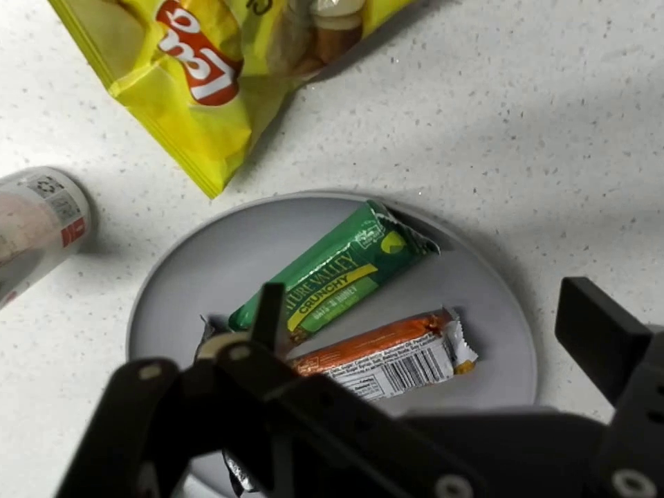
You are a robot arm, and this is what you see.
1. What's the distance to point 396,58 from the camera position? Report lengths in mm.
259 millimeters.
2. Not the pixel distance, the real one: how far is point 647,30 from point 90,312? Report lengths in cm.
36.3 centimeters.
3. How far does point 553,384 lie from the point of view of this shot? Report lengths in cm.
33.4 centimeters.
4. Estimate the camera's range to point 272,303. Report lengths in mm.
142 millimeters.
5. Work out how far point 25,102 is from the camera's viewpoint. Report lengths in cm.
28.5 centimeters.
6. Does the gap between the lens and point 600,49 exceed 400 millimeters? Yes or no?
No.
